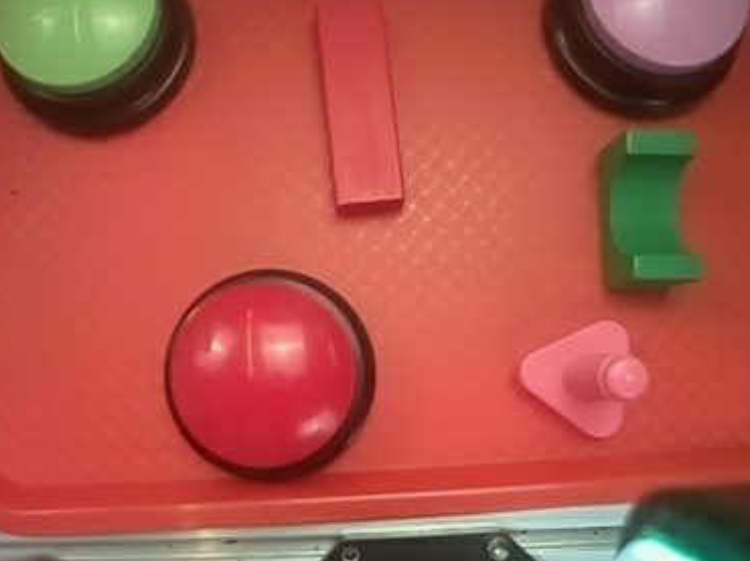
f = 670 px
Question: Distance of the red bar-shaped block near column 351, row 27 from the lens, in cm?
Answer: 28.7

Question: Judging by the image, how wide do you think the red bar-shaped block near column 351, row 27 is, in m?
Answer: 0.028

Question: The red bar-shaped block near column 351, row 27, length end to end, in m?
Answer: 0.094

